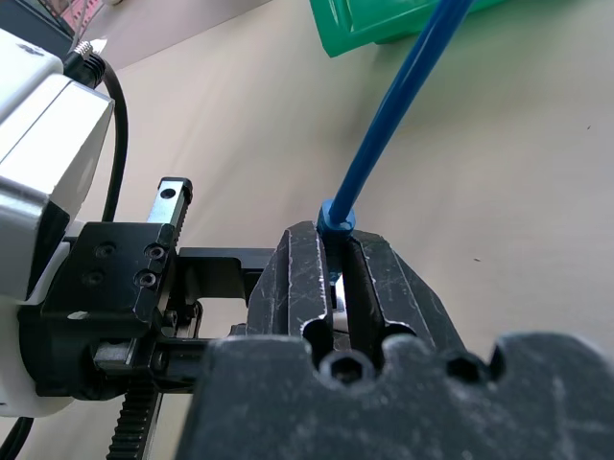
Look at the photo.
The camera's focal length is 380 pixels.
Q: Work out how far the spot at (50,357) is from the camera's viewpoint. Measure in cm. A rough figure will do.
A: Approximately 10 cm
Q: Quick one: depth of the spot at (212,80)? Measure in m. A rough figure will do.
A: Approximately 0.33 m
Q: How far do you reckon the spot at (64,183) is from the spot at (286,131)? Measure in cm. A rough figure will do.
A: Approximately 17 cm
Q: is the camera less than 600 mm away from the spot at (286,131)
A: Yes
